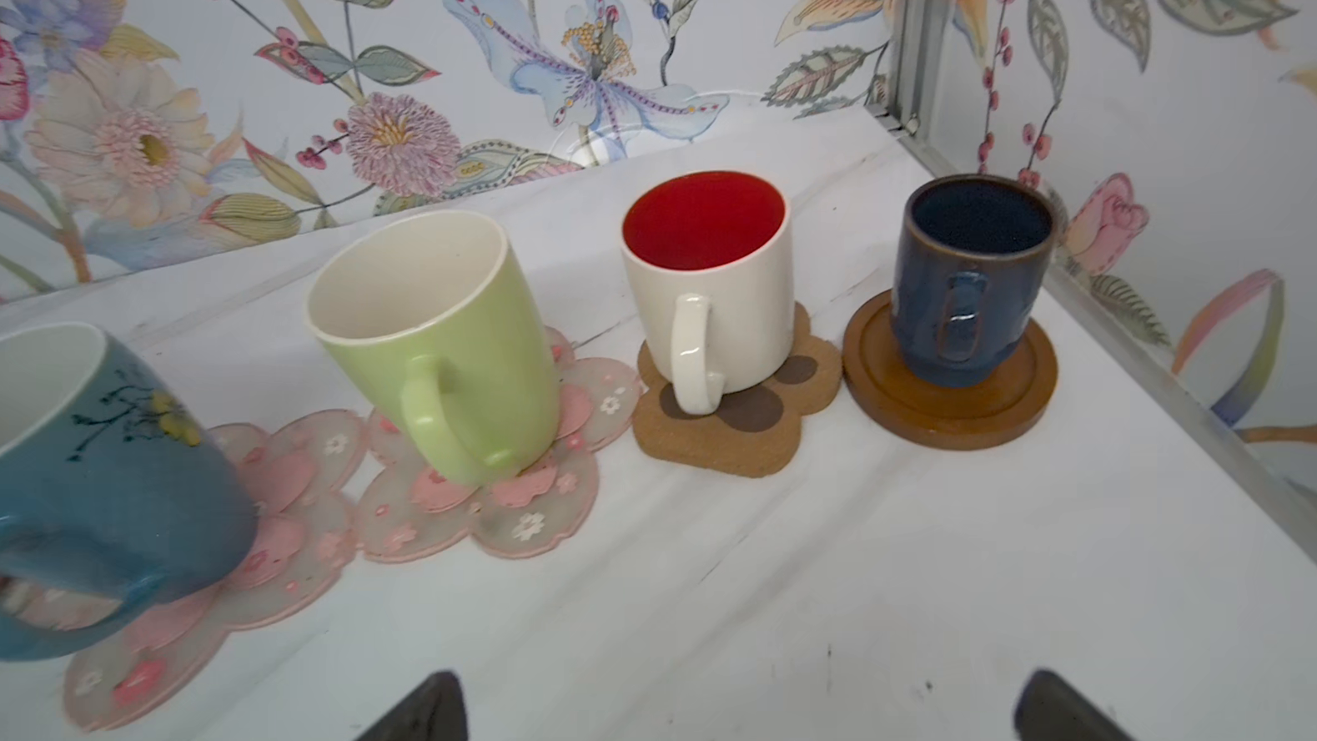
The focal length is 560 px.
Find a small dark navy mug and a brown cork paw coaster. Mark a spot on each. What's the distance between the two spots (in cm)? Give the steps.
Small dark navy mug: pixel (982, 228), depth ≈ 27.3 cm
Brown cork paw coaster: pixel (742, 440), depth ≈ 28.3 cm
Gap across the image ≈ 15.2 cm
Depth gap = 28.3 - 27.3 = 1.0 cm
Distance = √(gap across the image² + depth gap²) = √(15.2² + 1.0²) = 15.2 cm
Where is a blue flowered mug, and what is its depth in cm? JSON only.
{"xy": [103, 502], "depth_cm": 21.1}
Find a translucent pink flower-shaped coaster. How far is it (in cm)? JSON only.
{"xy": [419, 512], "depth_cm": 28.0}
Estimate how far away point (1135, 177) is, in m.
0.345
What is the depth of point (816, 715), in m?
0.207
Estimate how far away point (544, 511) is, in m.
0.273
